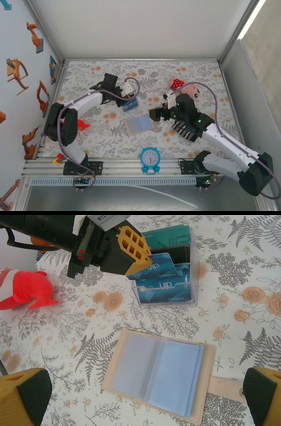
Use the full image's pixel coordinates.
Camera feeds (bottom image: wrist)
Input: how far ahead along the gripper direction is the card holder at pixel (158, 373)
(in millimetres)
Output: 146
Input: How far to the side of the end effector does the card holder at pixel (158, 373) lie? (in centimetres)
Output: right 1.7
